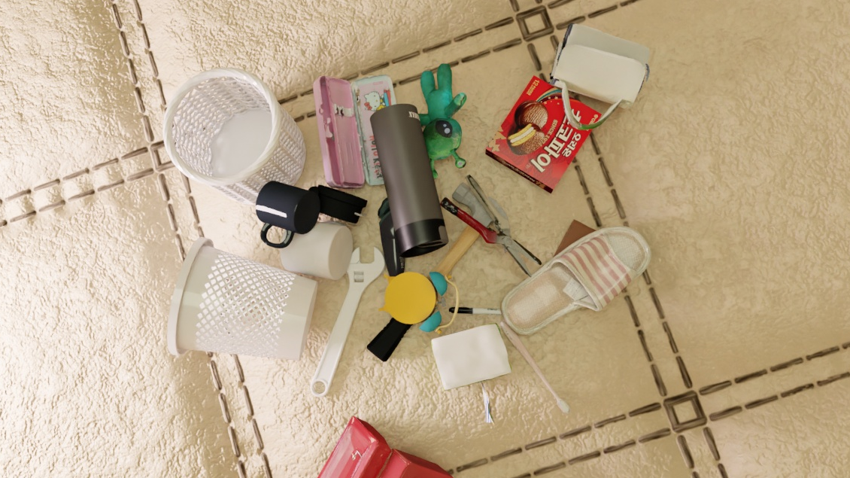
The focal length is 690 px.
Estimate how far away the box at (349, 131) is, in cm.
121.5
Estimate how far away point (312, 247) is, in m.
1.123
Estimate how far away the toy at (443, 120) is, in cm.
119.1
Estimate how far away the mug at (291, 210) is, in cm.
111.2
